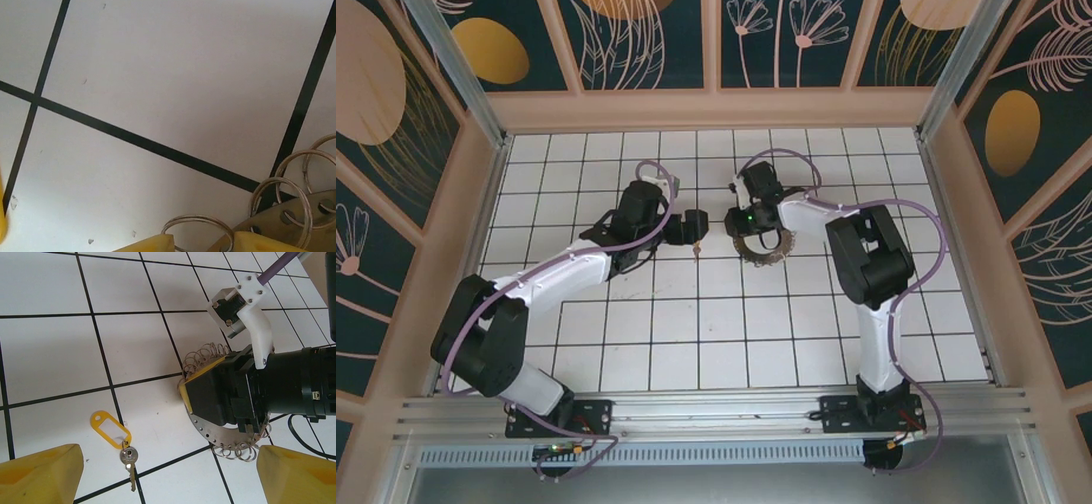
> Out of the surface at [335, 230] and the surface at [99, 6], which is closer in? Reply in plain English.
It's the surface at [335, 230].
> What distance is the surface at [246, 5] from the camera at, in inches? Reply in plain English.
About 3.9 in.
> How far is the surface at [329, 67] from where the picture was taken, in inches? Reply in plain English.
About 3.5 in from the camera.
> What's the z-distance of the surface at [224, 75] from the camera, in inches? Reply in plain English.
That's 4.0 in.
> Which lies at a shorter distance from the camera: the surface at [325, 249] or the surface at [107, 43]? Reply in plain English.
The surface at [325, 249] is in front.
